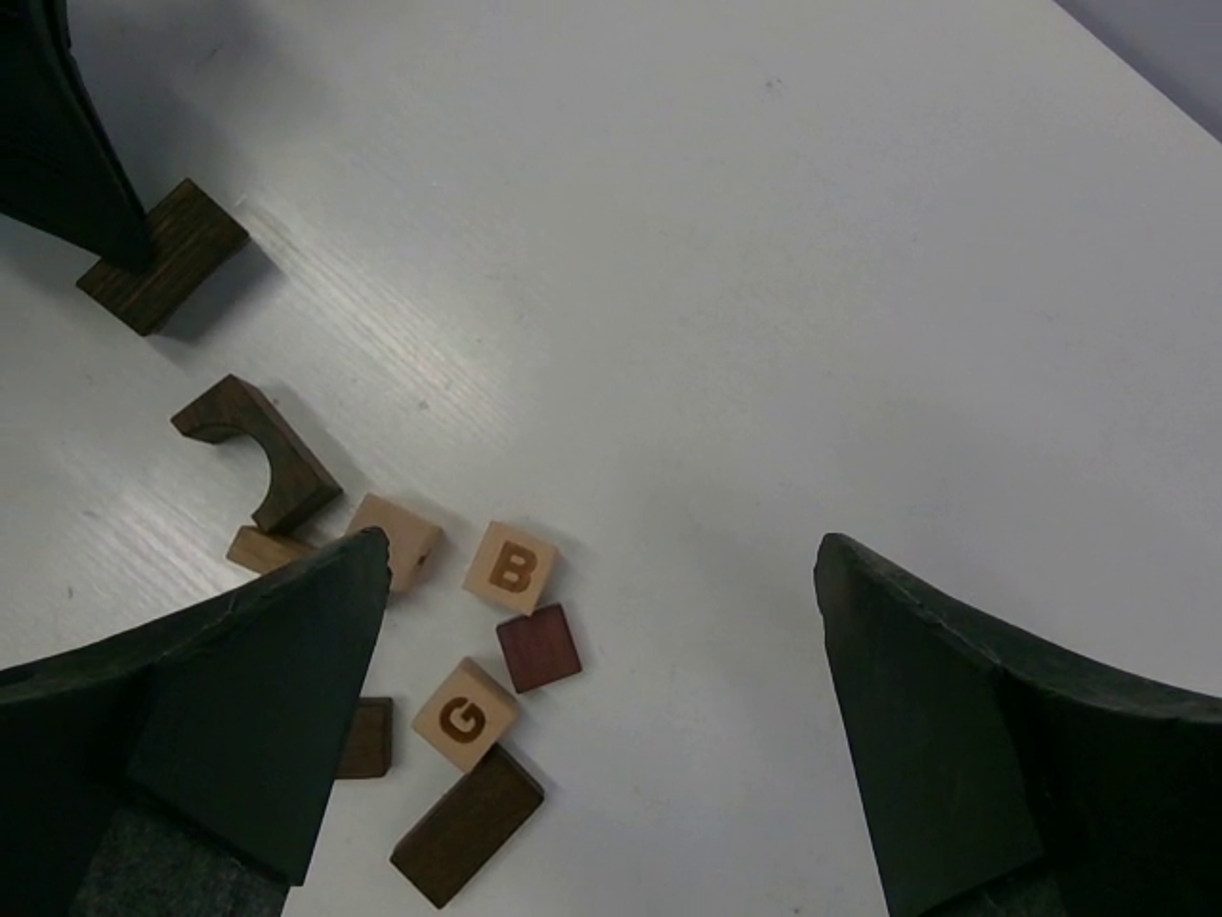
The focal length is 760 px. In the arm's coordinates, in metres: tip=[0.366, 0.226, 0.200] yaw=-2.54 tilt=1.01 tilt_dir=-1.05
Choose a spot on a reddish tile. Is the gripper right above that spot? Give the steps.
Reddish tile: at (541, 648)
Spot straight below the gripper: (569, 551)
Offset right in the picture ≈ -0.012 m
Offset up in the picture ≈ -0.040 m
Picture right, in the arm's axes = (cos(yaw), sin(yaw)) = (cos(-2.54), sin(-2.54)) = (-0.824, -0.566)
Picture up, in the arm's axes = (-sin(yaw), cos(yaw)) = (0.566, -0.824)
Move = offset right · picture right + offset up · picture up = -0.012 · (-0.824, -0.566) + (-0.040) · (0.566, -0.824) = (-0.013, 0.040) m
Target = tip + move = (0.366, 0.226) + (-0.013, 0.040) = (0.353, 0.266) m
Length of the move = √((-0.013)² + 0.040²) = 0.042 m
Lined up (within 0.02 m)? 0.042 ≥ 0.02, so no
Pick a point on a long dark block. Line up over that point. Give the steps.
Long dark block: at (468, 826)
Spot straight below the gripper: (569, 551)
Offset right in the picture ≈ -0.040 m
Offset up in the picture ≈ -0.112 m
Picture right, in the arm's axes = (cos(yaw), sin(yaw)) = (cos(-2.54), sin(-2.54)) = (-0.824, -0.566)
Picture up, in the arm's axes = (-sin(yaw), cos(yaw)) = (0.566, -0.824)
Move = offset right · picture right + offset up · picture up = -0.040 · (-0.824, -0.566) + (-0.112) · (0.566, -0.824) = (-0.030, 0.115) m
Target = tip + move = (0.366, 0.226) + (-0.030, 0.115) = (0.336, 0.341) m
Length of the move = √((-0.030)² + 0.115²) = 0.119 m
Lined up to begin with (within 0.02 m)? 0.119 ≥ 0.02, so no
